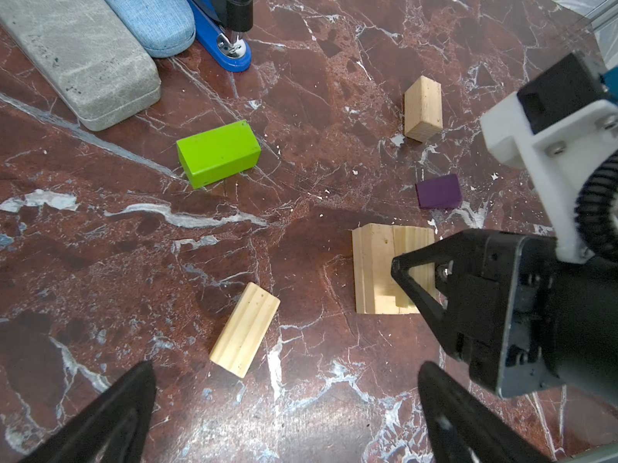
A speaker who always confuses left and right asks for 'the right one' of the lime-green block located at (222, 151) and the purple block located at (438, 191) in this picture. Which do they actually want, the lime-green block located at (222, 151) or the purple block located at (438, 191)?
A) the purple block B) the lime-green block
B

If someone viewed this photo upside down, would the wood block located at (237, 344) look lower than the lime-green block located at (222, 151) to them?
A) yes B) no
B

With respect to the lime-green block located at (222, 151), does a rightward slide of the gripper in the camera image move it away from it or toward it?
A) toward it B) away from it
B

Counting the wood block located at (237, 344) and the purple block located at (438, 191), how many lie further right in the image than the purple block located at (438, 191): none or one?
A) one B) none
B

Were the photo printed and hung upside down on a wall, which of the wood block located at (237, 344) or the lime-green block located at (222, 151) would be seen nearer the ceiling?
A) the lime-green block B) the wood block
B

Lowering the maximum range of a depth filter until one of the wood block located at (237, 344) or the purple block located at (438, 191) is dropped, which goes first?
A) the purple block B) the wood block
A

